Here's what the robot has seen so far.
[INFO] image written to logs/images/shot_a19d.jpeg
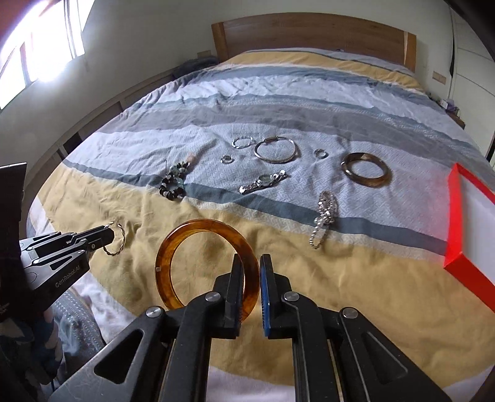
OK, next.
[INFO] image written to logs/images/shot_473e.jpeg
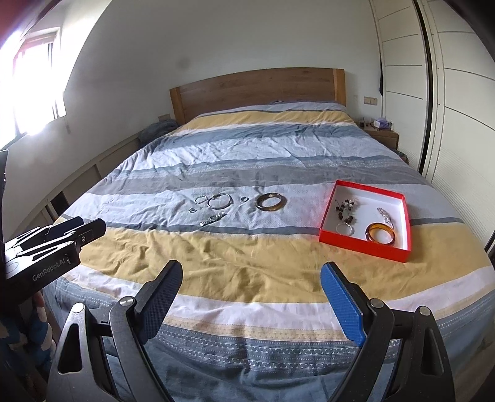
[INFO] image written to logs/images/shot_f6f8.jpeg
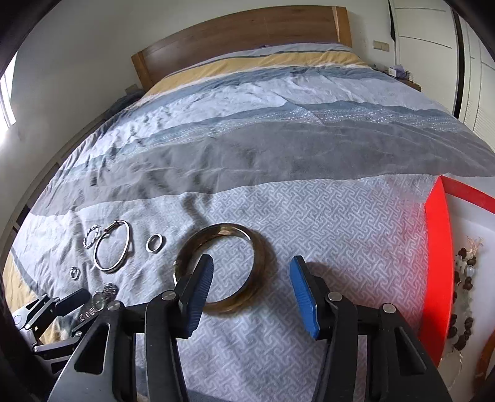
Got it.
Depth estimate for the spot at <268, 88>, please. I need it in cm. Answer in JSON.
{"answer_cm": 46.9}
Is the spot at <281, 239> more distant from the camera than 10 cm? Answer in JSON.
{"answer": true}
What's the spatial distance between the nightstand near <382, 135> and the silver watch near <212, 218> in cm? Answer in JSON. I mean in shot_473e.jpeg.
{"answer_cm": 179.0}
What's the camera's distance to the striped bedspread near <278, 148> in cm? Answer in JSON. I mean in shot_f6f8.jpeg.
{"answer_cm": 22.5}
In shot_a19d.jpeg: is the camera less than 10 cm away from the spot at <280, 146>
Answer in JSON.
{"answer": false}
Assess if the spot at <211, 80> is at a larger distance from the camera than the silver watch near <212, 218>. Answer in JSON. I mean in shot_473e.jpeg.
{"answer": true}
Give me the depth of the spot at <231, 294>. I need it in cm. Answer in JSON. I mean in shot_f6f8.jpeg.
{"answer_cm": 12.2}
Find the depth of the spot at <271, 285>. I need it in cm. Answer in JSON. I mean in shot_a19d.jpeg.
{"answer_cm": 8.7}
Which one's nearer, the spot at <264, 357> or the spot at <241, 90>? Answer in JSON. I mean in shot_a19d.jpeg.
{"answer": "spot at <264, 357>"}
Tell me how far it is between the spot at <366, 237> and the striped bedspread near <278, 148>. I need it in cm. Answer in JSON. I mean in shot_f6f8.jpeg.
{"answer_cm": 14.9}
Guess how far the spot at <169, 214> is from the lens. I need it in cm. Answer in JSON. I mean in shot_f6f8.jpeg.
{"answer_cm": 18.9}
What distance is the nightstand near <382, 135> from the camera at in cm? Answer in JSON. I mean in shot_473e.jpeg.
{"answer_cm": 140.3}
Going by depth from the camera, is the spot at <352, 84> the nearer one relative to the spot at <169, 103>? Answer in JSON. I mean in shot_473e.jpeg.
{"answer": true}
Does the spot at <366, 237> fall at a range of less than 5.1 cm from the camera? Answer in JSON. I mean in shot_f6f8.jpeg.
{"answer": false}
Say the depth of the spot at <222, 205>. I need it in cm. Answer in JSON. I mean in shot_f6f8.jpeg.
{"answer_cm": 18.0}
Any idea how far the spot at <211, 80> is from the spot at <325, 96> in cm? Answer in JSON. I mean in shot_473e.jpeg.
{"answer_cm": 118.5}
